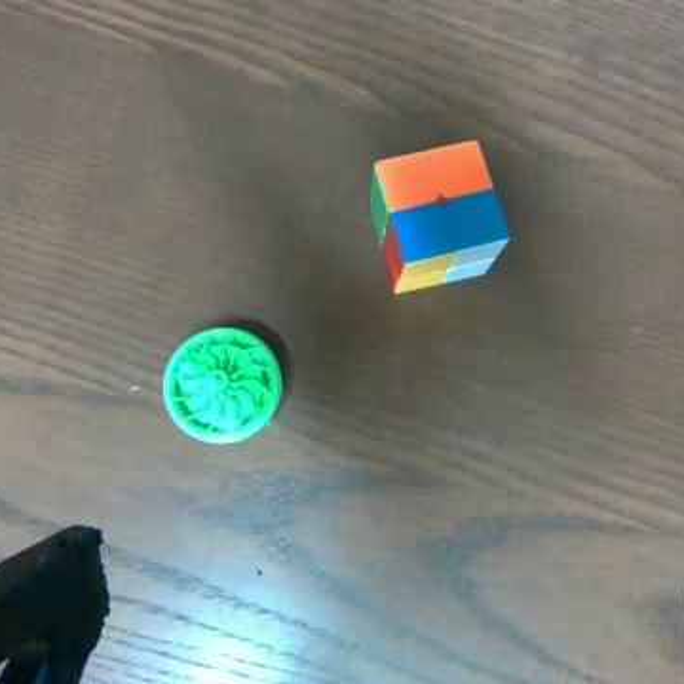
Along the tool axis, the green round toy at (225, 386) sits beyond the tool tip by 6.5 in.
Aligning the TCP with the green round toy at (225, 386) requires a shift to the left.
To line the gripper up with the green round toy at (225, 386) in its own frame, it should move 2.9 in to the left and 2.6 in down.
